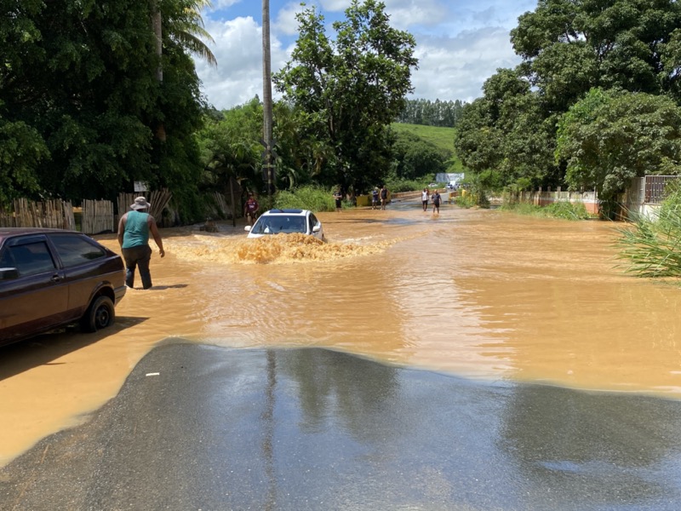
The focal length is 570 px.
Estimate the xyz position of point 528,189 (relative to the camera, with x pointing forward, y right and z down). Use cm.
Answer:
(4394, 1447, -508)

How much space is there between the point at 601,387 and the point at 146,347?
16.8 feet

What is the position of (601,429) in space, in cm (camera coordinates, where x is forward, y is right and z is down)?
(443, 203, 135)

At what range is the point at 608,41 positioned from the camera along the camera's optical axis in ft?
106

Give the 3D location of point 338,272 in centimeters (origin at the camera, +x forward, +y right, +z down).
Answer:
(1310, -5, 38)

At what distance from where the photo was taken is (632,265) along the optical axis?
12273 mm

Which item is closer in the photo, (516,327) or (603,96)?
(516,327)

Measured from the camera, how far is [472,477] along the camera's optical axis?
12.1ft

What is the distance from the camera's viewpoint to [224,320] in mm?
8516

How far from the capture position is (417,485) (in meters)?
3.56

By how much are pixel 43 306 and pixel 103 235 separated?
1569 centimetres

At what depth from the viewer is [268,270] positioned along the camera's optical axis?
43.8 feet

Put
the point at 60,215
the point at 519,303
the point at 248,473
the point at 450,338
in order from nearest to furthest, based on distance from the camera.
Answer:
the point at 248,473 → the point at 450,338 → the point at 519,303 → the point at 60,215

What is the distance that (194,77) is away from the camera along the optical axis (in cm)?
2591

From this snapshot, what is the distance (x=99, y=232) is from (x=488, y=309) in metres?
17.2

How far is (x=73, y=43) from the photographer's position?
19375 millimetres

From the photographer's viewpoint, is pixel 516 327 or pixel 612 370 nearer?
pixel 612 370

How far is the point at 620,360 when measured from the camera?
6273mm

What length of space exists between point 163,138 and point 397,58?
70.4 ft

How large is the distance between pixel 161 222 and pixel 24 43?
8683 mm

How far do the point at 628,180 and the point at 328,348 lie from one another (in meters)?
22.8

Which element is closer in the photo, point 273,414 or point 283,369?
point 273,414

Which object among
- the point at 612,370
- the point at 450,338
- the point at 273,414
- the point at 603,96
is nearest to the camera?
the point at 273,414
